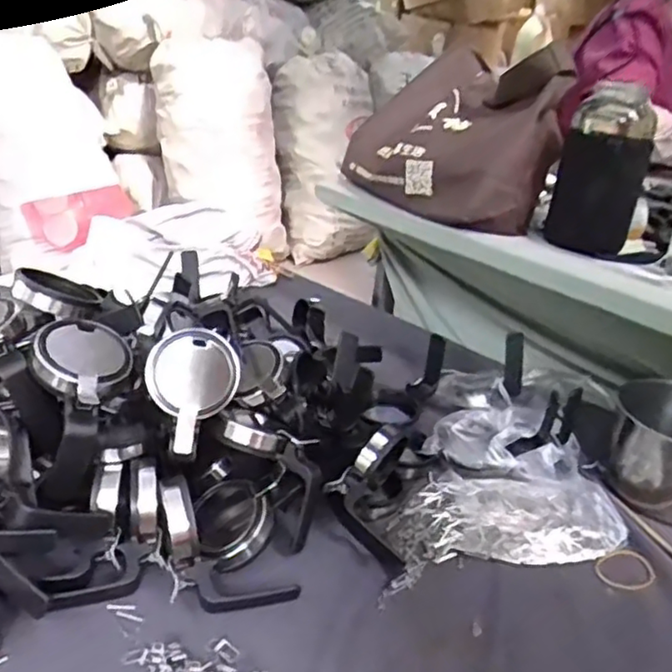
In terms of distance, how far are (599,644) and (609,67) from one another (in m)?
1.16

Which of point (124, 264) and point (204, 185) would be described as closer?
point (124, 264)

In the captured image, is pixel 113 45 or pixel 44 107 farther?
pixel 113 45

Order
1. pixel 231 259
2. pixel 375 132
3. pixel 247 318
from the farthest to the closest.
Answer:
pixel 231 259
pixel 375 132
pixel 247 318

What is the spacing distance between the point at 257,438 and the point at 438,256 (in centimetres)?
50.2

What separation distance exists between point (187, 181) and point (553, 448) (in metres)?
1.95

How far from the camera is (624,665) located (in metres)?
0.51

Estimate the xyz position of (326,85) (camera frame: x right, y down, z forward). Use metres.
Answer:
(-0.034, -0.876, 2.339)

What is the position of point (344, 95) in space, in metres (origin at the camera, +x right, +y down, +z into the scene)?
(0.030, -0.822, 2.286)

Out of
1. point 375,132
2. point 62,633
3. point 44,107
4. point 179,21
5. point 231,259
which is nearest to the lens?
point 62,633

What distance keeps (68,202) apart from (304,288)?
3.745ft

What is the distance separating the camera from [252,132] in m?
2.30

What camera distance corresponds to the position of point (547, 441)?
660 millimetres

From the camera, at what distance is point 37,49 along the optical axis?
201.8 cm

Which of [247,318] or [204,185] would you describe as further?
[204,185]

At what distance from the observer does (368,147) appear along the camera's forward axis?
891 mm

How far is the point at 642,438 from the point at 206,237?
2.302ft

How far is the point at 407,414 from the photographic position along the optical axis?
0.75 m

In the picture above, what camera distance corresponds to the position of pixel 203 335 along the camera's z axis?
52.2 cm

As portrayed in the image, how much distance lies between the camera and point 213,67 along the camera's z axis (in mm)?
2196

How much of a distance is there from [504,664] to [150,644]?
24.3 cm

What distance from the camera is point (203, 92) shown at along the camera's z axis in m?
2.23

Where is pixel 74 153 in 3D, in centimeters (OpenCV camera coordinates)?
(-84.2, -58.7, 215.5)
